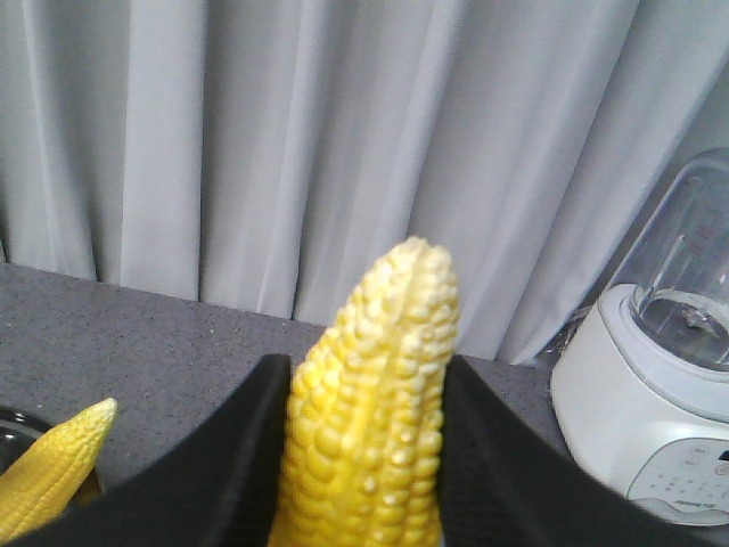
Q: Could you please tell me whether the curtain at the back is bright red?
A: No, it's pale grey.
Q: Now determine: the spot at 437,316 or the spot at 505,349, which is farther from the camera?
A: spot at 505,349
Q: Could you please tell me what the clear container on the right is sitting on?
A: The clear container is on top of a white rounded base.
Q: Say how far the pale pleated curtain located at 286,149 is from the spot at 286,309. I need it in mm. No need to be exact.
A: 217
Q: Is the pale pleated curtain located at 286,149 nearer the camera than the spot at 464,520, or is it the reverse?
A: spot at 464,520
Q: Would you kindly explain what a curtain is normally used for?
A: A curtain is normally used to block light or give privacy.
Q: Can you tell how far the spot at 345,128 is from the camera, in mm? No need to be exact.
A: 615
